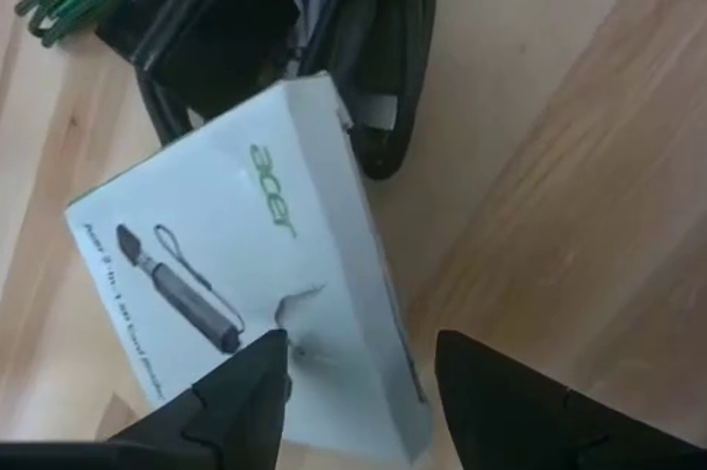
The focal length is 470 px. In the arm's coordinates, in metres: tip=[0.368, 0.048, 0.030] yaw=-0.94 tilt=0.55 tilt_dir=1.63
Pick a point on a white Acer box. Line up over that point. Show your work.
White Acer box: at (231, 248)
Going straight down, the gripper lands at: (364, 347)
Gap right in the picture ≈ -0.028 m
Gap up in the picture ≈ 0.022 m
Picture right, in the arm's axes = (cos(yaw), sin(yaw)) = (cos(-0.94), sin(-0.94)) = (0.590, -0.808)
Picture up, in the arm's axes = (-sin(yaw), cos(yaw)) = (0.808, 0.590)
Move = gap right × picture right + gap up × picture up = -0.028 × (0.590, -0.808) + 0.022 × (0.808, 0.590) = (0.001, 0.036) m
Target = tip + move = (0.368, 0.048) + (0.001, 0.036) = (0.369, 0.084) m
Length of the move = √(0.001² + 0.036²) = 0.036 m
Lined up to begin with (within 0.02 m)? 0.036 ≥ 0.02, so no
